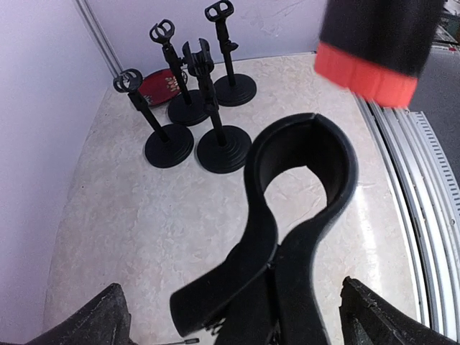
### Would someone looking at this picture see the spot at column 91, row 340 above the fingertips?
no

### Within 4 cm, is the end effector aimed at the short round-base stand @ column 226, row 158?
no

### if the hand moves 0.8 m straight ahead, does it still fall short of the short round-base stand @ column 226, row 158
no

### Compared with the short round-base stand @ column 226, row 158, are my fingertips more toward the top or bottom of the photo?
bottom

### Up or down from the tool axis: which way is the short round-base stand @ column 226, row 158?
down

